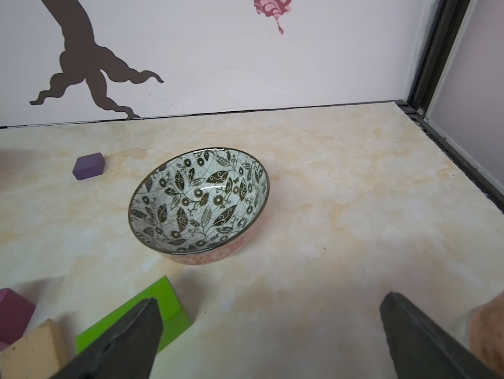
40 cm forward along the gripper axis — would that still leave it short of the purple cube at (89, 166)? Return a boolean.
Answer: False
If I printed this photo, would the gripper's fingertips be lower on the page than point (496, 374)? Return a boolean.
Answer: False.
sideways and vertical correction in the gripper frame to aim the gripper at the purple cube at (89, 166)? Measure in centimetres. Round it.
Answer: Left by 25 cm and down by 4 cm.
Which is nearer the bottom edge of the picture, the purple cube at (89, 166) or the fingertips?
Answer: The fingertips.
